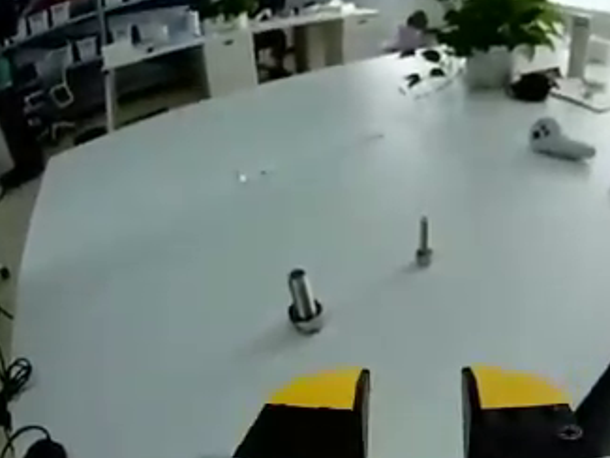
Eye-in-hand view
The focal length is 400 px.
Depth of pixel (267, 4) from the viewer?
143.4 in

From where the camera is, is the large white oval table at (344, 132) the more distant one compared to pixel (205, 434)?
yep

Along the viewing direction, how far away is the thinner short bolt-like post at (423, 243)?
16.9 in

